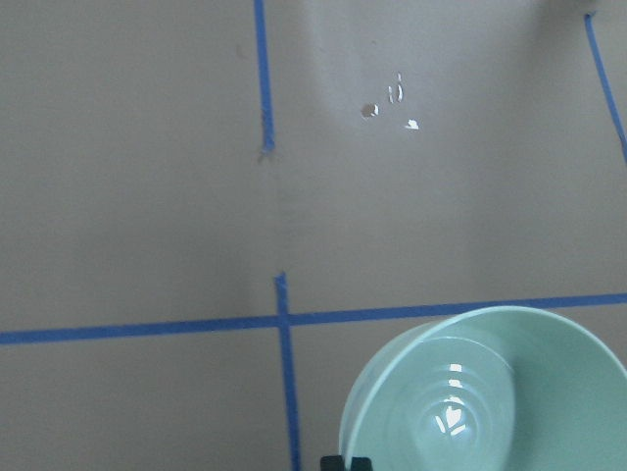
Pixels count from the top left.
Operator: Give an estimate of the distance between the spot at [317, 388] and the spot at [242, 130]. Give it in cm.
Robot: 24.3 centimetres
Operator: How far from the camera would you say the spot at [20, 54] is, in cm?
Robot: 41.8 centimetres
Operator: depth from camera for the spot at [435, 161]
Give it in cm.
Robot: 45.9 centimetres
Operator: From this vantage point, how far off is the spot at [317, 388], in cm?
Robot: 38.0 centimetres
